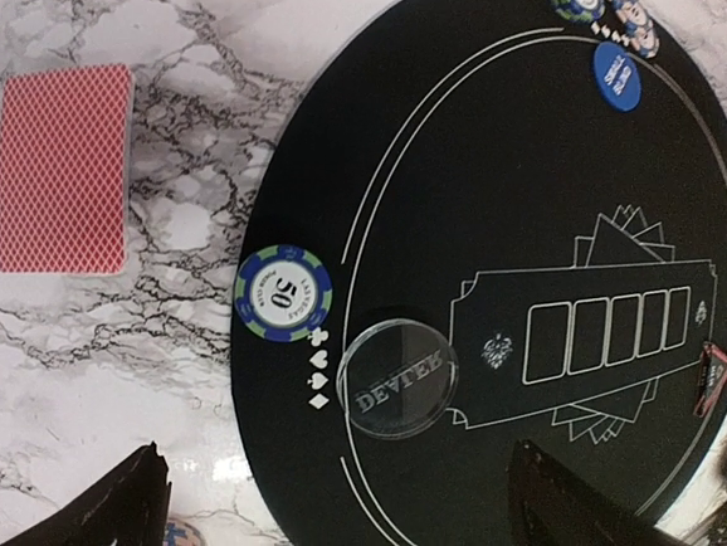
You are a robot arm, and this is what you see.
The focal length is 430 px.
(1) What distance along the pointing axis separates the jaws from the pink card, in mm? Return JSON.
Solution: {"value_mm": 94}
(2) Determine the left-right offset of the pink card from the fingertips. (Unit: mm) Return JSON. Positive means right.
Solution: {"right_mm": -115}
